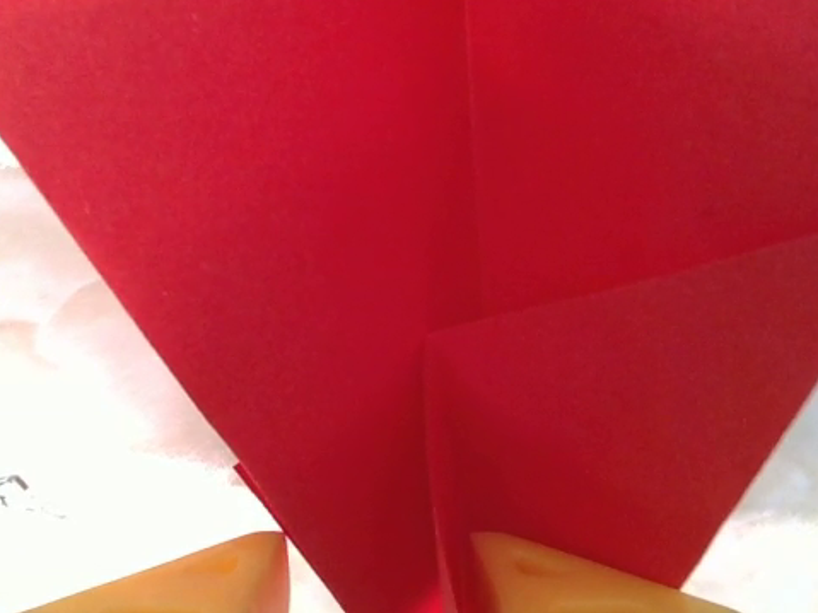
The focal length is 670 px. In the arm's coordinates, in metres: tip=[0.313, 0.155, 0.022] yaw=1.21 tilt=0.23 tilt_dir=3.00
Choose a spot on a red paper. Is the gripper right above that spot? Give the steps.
Red paper: pixel (340, 183)
Where the gripper would land: (380, 540)
Offset right in the image: about -0.005 m
Offset up in the image: about 0.051 m
Image right, in the arm's axes = (cos(yaw), sin(yaw)) = (cos(1.21), sin(1.21)) = (0.353, 0.936)
Image up, in the arm's axes = (-sin(yaw), cos(yaw)) = (-0.936, 0.353)
Move = offset right * image right + offset up * image up = -0.005 * (0.353, 0.936) + 0.051 * (-0.936, 0.353) = (-0.050, 0.013) m
Target = tip + move = (0.313, 0.155) + (-0.050, 0.013) = (0.263, 0.168) m
Distance to move = sqrt((-0.050)^2 + 0.013^2) = 0.052 m
Lined up (within 0.02 m)? 0.052 >= 0.02, so no
